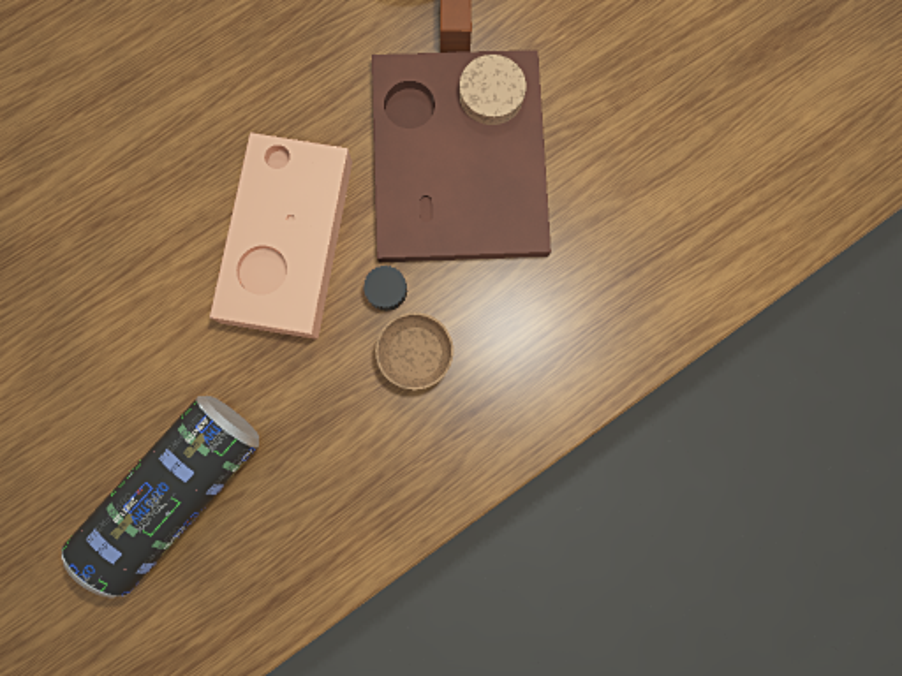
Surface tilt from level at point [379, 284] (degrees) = 0 deg
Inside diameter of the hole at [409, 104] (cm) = 4 cm
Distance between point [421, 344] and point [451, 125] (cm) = 17 cm
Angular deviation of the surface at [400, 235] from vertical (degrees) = 90 deg
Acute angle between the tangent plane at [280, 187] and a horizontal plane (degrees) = 0 deg
